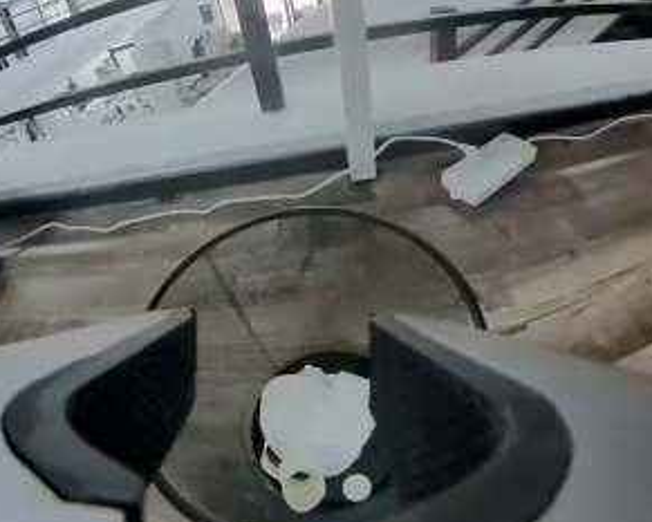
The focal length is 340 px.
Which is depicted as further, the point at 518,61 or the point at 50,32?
the point at 518,61

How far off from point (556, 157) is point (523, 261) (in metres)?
0.312

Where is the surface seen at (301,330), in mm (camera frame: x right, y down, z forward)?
(-36, 105, 524)

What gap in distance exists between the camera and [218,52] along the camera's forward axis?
0.613 m

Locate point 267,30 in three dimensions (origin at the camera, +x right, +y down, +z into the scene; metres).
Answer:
(-0.112, -0.463, 0.568)

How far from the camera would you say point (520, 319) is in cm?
49.1

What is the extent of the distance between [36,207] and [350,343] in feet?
2.839

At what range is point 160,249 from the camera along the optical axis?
25.24 inches

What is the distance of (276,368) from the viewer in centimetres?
49.3

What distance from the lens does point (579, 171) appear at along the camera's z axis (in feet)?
2.085

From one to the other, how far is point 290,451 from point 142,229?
53.3cm

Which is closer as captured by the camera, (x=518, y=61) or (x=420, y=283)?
(x=420, y=283)

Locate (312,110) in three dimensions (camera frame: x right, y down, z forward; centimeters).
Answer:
(-2.6, -33.9, 71.7)

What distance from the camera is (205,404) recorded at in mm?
467

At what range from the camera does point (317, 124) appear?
0.681 m

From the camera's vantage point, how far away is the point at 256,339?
0.520 meters

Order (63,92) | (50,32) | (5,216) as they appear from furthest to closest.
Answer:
1. (5,216)
2. (63,92)
3. (50,32)

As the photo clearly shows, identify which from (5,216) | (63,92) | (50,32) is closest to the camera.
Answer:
(50,32)

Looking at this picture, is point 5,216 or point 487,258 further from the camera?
point 5,216

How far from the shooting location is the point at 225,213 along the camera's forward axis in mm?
684

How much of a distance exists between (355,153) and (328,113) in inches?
5.63

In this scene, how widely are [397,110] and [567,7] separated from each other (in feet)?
1.709

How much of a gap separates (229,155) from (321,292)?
35.8 cm
